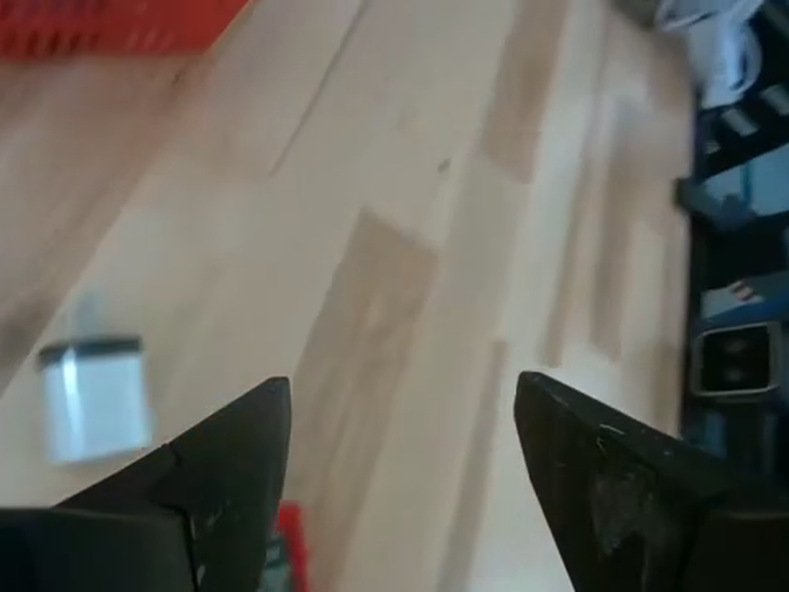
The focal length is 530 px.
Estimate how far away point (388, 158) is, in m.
0.27
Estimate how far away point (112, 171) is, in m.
0.20
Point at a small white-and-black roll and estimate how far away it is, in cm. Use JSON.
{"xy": [96, 395], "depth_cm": 15.4}
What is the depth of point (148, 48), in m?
0.22
